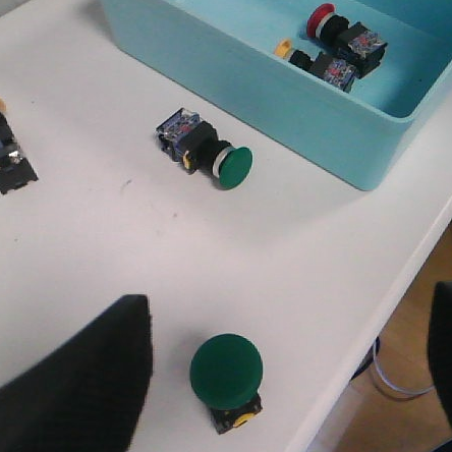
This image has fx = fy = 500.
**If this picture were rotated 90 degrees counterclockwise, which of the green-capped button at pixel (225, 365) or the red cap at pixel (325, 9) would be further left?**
the red cap

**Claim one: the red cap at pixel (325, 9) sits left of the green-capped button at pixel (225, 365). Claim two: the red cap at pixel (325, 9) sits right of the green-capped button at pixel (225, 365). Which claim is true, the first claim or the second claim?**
the second claim

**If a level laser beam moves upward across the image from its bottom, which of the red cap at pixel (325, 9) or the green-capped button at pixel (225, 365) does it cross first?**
the green-capped button

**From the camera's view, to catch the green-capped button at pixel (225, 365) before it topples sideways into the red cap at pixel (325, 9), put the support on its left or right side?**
right

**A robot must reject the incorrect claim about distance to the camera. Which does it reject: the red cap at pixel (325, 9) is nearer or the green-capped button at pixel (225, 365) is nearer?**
the red cap is nearer

